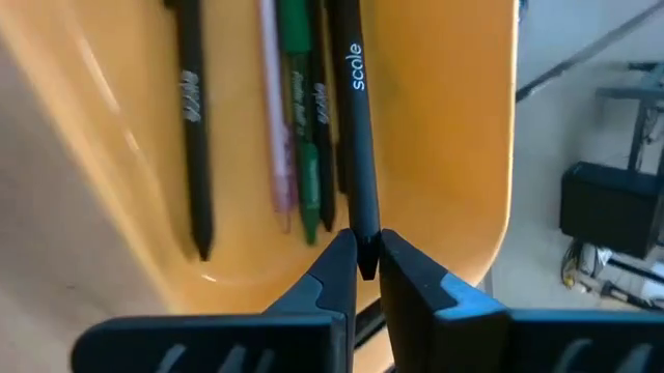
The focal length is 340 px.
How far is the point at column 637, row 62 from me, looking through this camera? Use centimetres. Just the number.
243.7
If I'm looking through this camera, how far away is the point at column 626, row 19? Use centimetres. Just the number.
227.8
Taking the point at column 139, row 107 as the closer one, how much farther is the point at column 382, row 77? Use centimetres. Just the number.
6.5
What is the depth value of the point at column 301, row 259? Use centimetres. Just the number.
19.7
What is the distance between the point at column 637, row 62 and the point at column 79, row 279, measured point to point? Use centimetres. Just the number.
338.4
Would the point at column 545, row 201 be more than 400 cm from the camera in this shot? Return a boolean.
false
